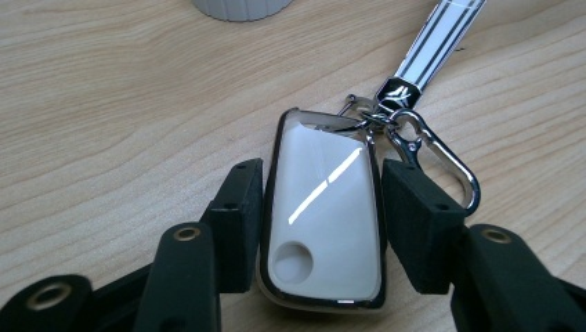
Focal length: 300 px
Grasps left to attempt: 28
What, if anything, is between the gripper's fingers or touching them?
A white key fob with a shiny metallic edge is between the gripper's fingers.
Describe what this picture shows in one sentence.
Two dark gripper fingers sit on either side of a white key fob with a metal clip and striped strap, on a light wood-grain surface.
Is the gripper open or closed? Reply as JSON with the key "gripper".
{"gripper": "open"}
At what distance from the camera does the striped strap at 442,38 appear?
131 millimeters
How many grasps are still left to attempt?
28 grasps
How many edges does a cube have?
12 edges
